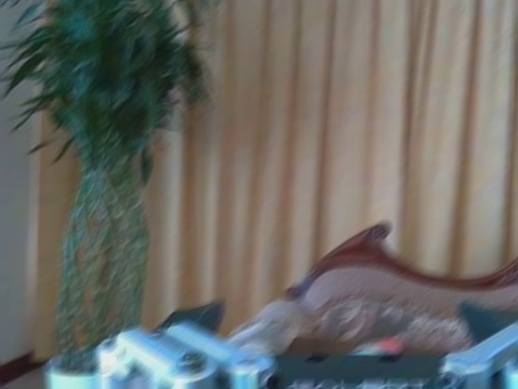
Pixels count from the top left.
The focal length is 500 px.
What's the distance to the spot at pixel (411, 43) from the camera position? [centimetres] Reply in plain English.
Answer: Roughly 230 centimetres.
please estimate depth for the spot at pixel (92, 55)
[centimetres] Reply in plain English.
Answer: 178 centimetres, roughly.
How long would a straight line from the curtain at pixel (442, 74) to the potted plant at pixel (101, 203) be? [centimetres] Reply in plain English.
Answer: That's roughly 160 centimetres.
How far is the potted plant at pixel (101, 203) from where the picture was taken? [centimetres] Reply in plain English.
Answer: Roughly 188 centimetres.
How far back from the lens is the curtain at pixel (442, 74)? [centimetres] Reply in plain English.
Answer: It's 228 centimetres away.
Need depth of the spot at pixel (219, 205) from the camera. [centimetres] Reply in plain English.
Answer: Roughly 251 centimetres.
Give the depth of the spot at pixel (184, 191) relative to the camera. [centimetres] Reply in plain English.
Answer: Roughly 256 centimetres.
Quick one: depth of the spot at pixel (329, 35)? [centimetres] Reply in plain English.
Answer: Around 240 centimetres.
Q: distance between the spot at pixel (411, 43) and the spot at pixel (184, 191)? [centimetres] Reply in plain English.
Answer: Estimated: 131 centimetres.
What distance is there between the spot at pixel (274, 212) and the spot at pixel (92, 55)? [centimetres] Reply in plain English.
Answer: 110 centimetres or so.
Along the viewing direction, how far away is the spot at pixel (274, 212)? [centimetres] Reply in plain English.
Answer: 247 centimetres or so.
